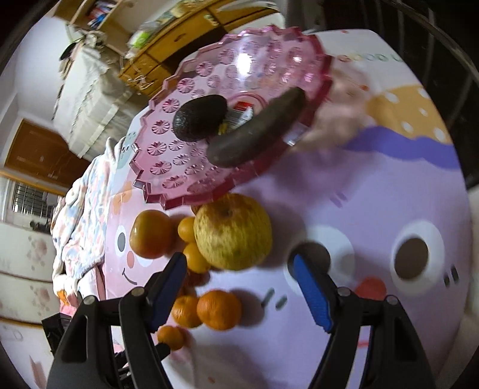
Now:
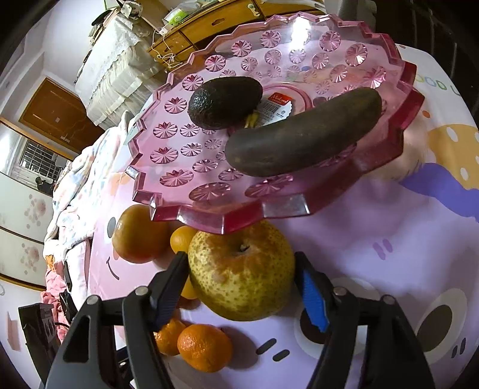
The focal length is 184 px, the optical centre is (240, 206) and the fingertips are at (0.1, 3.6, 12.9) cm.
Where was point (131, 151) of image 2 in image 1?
[134, 169]
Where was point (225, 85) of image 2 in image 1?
[198, 105]
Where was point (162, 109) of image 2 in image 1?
[150, 132]
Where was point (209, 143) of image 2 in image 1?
[193, 152]
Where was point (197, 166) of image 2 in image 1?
[188, 170]
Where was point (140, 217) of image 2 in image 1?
[150, 218]
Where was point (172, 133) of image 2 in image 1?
[163, 150]
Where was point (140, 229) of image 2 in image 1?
[151, 228]
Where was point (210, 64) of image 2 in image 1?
[182, 87]
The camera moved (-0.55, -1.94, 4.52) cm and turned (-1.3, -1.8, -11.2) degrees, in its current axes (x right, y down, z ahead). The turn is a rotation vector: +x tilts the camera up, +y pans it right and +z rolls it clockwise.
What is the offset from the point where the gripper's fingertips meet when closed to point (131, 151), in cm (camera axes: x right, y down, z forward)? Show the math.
Same point in image 1: (134, 169)
Lens distortion: too large to triangulate
Depth: about 15.3 cm
Right of the camera: about -10.8 cm
Down from the camera: about -5.4 cm
Offset = (right, down, depth) - fingertips = (-10.8, -5.4, 15.3) - (0.1, 3.6, 12.9) = (-10.9, -9.0, 2.4) cm
Between the fingers? no
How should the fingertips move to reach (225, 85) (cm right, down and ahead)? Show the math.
Same point in image 1: (198, 105)
Lens distortion: too large to triangulate
Depth: about 14.0 cm
Right of the camera: about -1.4 cm
Down from the camera: about -11.0 cm
Offset = (right, down, depth) - fingertips = (-1.4, -11.0, 14.0) - (0.1, 3.6, 12.9) = (-1.5, -14.6, 1.1) cm
Between the fingers? no
